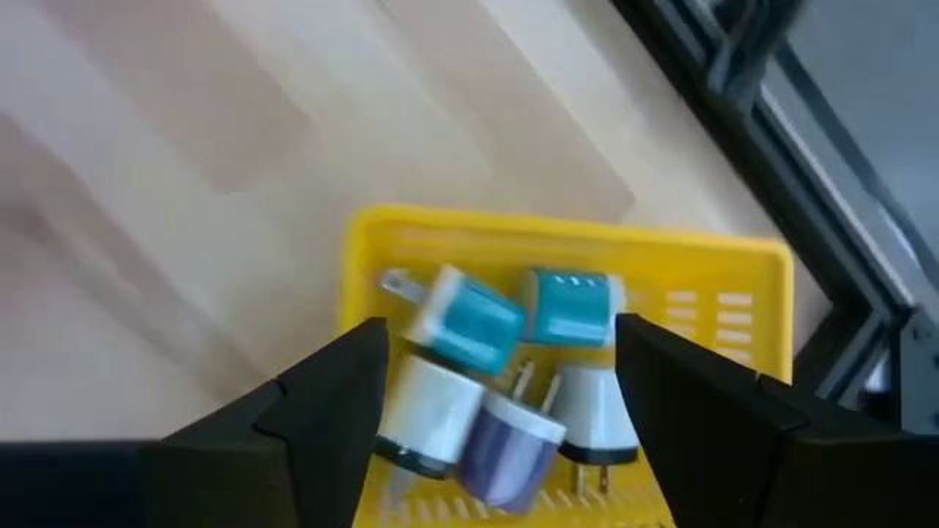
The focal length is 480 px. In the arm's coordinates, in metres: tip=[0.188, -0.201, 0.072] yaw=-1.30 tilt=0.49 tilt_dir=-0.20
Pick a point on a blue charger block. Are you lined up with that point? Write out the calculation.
Blue charger block: at (467, 323)
Where the gripper would land: (465, 327)
Offset right in the image ≈ 0.001 m
Offset up in the image ≈ 0.002 m
Image right, in the arm's axes = (cos(yaw), sin(yaw)) = (cos(-1.30), sin(-1.30)) = (0.267, -0.964)
Image up, in the arm's axes = (-sin(yaw), cos(yaw)) = (0.964, 0.267)
Move = offset right × image right + offset up × image up = 0.001 × (0.267, -0.964) + 0.002 × (0.964, 0.267) = (0.002, 0.000) m
Target = tip + move = (0.188, -0.201) + (0.002, 0.000) = (0.190, -0.201) m
Length of the move = √(0.002² + 0.000²) = 0.002 m
Lined up (within 0.02 m)? 0.002 < 0.02, so yes
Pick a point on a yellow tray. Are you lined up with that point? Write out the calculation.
Yellow tray: at (709, 280)
Where the gripper would land: (465, 327)
Offset right in the image ≈ 0.105 m
Offset up in the image ≈ 0.016 m
Image right, in the arm's axes = (cos(yaw), sin(yaw)) = (cos(-1.30), sin(-1.30)) = (0.267, -0.964)
Image up, in the arm's axes = (-sin(yaw), cos(yaw)) = (0.964, 0.267)
Move = offset right × image right + offset up × image up = 0.105 × (0.267, -0.964) + 0.016 × (0.964, 0.267) = (0.043, -0.097) m
Target = tip + move = (0.188, -0.201) + (0.043, -0.097) = (0.231, -0.298) m
Length of the move = √(0.043² + (-0.097)²) = 0.106 m
Lined up (within 0.02 m)? 0.106 ≥ 0.02, so no
